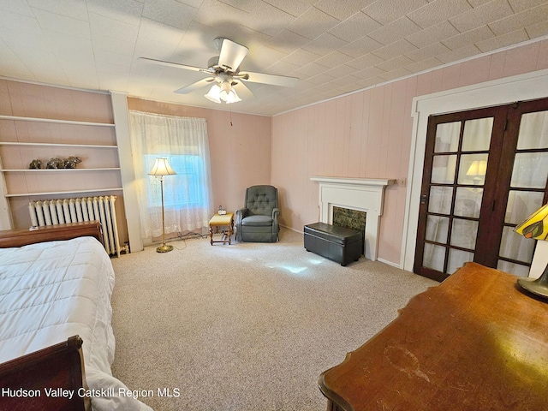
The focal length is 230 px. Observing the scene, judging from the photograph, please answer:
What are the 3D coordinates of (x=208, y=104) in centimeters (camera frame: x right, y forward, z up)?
(-117, 412, 181)

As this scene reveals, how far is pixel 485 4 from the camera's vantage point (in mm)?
1577

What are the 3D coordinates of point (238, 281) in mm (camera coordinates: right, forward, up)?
(-432, 2805, -921)

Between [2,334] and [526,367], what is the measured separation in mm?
2108

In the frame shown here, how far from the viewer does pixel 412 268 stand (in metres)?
3.01

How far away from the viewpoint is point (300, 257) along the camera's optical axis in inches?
139

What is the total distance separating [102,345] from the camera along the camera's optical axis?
1.32 metres

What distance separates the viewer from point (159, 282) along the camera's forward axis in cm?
277

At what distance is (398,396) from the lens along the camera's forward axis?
651 mm

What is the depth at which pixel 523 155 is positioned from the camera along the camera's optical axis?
2152 mm

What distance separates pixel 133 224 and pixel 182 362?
277 cm

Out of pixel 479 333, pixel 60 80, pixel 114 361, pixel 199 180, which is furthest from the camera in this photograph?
pixel 199 180

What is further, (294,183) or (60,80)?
(294,183)

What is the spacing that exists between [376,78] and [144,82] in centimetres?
300

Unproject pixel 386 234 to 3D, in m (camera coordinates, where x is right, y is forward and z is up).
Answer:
(1.59, 3.26, -0.40)

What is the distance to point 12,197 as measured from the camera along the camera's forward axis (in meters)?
3.07

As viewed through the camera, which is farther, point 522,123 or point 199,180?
point 199,180

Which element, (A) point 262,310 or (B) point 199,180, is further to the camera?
(B) point 199,180

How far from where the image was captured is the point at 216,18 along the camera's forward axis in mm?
1705

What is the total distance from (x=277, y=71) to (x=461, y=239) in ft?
9.30

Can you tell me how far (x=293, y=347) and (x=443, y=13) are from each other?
2.71 m

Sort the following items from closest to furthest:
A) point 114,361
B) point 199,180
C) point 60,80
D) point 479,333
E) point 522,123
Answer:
point 479,333 < point 114,361 < point 522,123 < point 60,80 < point 199,180

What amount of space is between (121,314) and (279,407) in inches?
66.4
